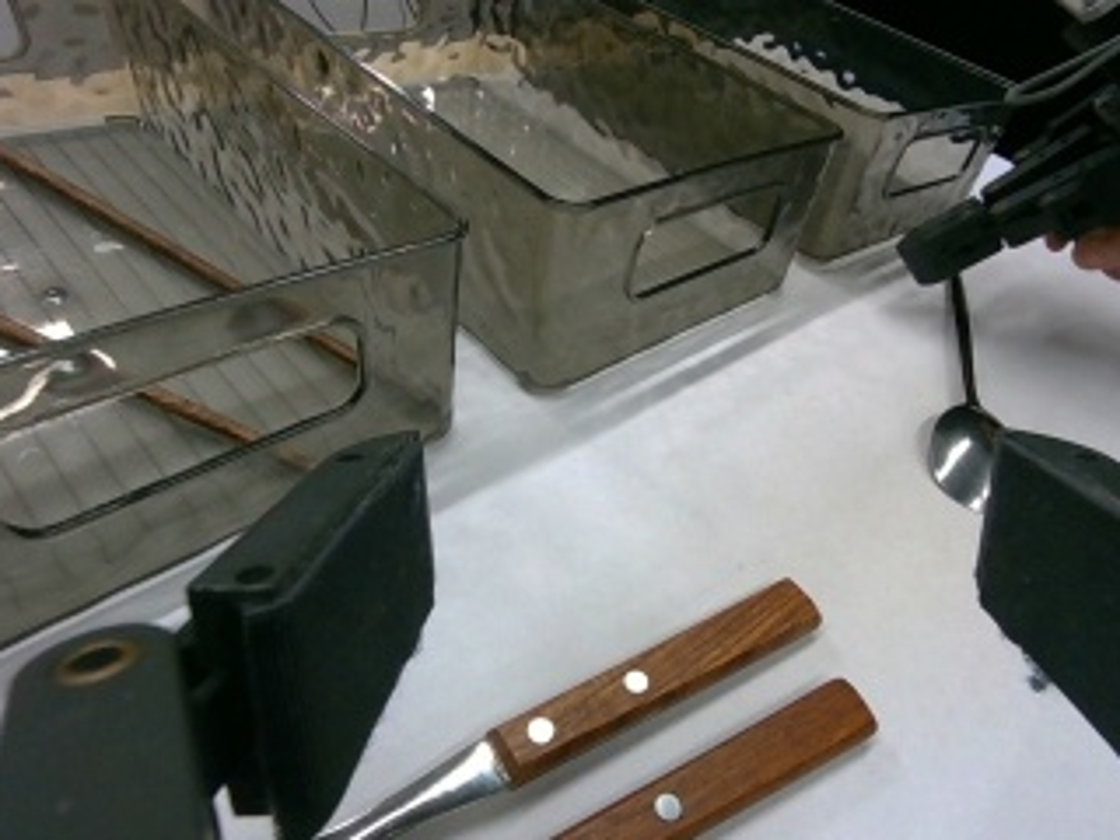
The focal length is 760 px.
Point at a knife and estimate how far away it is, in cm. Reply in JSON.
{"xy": [691, 659], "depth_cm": 19.3}
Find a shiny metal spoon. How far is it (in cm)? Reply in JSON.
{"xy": [964, 432], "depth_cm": 29.5}
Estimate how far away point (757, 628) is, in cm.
20.5
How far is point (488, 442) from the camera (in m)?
0.25
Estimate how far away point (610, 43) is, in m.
0.39
